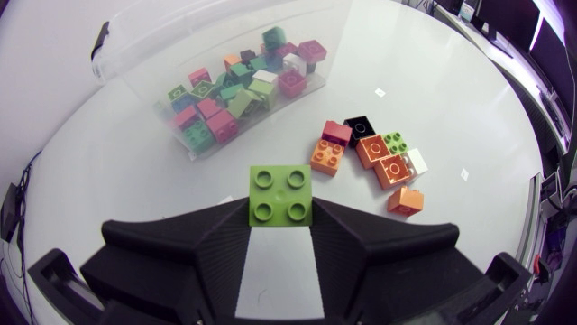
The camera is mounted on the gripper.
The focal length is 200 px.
The orange brick @ column 406, row 199 would vanish from the frame earliest under a pan in which direction, right or left?
left
If the lime green brick @ column 281, row 190 had been mistakenly moved to exactly where the orange brick @ column 406, row 199 is, which way would it need to go back in the image, left or right?
left
